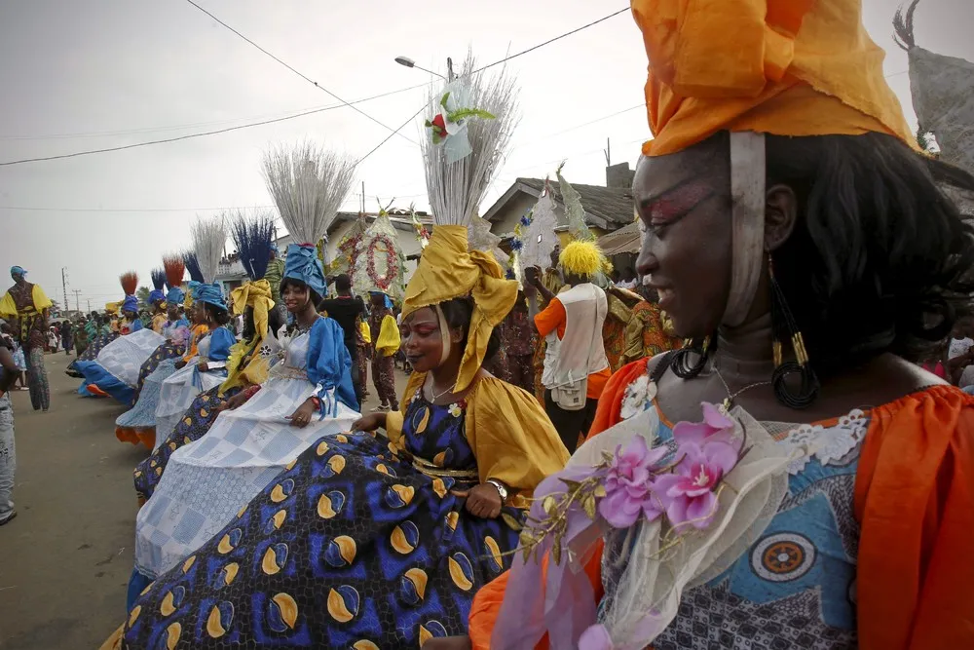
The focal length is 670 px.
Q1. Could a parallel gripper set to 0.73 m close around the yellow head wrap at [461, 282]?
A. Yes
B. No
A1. A.

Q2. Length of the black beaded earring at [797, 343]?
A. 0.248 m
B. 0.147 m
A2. B.

